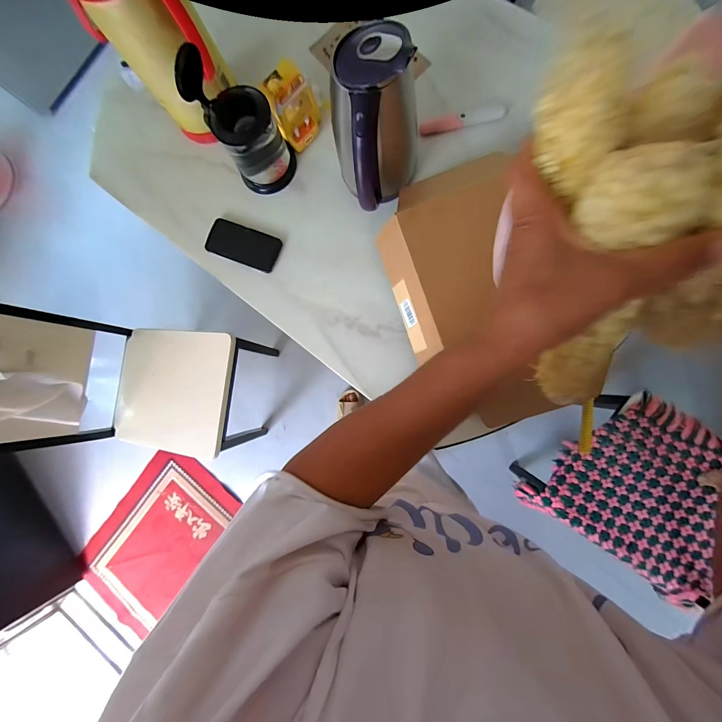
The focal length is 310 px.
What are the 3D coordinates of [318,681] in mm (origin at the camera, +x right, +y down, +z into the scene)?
(-22, 162, 159)

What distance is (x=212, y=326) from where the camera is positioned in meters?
1.52

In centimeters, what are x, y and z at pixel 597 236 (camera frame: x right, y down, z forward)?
(13.9, -7.3, 18.5)

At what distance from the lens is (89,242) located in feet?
5.19

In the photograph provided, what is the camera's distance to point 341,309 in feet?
2.20

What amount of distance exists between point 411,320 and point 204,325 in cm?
123.1

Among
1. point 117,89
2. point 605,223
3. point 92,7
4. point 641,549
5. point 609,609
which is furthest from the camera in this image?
point 641,549

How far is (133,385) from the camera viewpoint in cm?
111.5

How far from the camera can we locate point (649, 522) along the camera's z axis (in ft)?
2.77

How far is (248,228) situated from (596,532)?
117.8 cm

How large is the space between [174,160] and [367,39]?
547 mm

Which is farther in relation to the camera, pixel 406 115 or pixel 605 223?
pixel 406 115

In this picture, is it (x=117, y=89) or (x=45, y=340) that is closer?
(x=117, y=89)

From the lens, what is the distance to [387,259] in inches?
24.64

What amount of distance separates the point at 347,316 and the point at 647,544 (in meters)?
1.00

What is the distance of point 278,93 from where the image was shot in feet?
1.92

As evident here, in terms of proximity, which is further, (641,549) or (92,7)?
(641,549)

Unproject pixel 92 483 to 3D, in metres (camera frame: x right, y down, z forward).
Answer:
(-1.278, 0.583, 1.500)

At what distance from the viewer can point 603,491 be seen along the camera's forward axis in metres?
0.86

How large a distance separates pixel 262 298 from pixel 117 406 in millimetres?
816

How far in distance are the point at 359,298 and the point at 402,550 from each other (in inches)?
19.68

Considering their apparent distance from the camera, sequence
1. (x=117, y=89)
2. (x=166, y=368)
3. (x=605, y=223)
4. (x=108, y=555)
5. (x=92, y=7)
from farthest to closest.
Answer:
(x=108, y=555) → (x=166, y=368) → (x=117, y=89) → (x=92, y=7) → (x=605, y=223)

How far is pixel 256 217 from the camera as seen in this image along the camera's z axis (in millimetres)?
698
